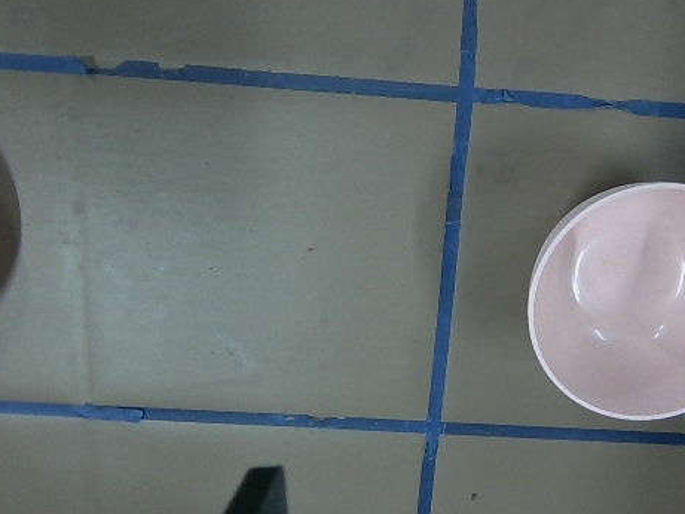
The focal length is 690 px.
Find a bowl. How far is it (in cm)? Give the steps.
Position in the image: (653, 288)
Edge pixels: (652, 183), (652, 418)
Size in pixels = 418 - 183 = 235 px
Physical size ≈ 14.6 cm
Depth = focal length × physical size / size in pixels = 690 × 14.6 / 235 = 42.9 cm
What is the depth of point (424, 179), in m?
0.45
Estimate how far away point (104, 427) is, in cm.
48.4
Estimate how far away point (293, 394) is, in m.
0.48
